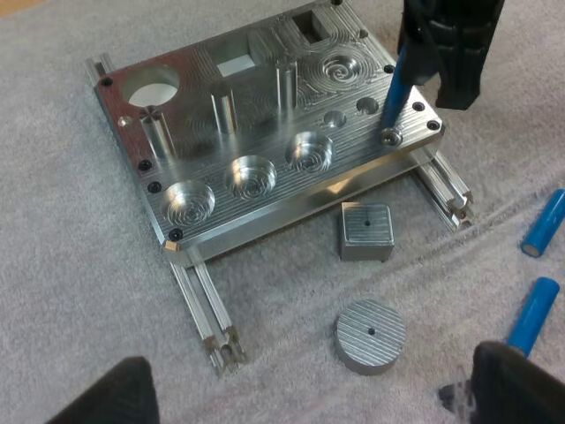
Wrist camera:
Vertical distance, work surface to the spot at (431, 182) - 2cm
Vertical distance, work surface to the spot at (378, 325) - 3cm
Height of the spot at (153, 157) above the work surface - 6cm
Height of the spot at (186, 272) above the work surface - 2cm
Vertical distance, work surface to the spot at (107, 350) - 0cm
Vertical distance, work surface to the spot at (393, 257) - 0cm
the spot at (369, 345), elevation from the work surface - 3cm
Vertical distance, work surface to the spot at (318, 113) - 6cm
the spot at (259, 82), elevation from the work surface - 6cm
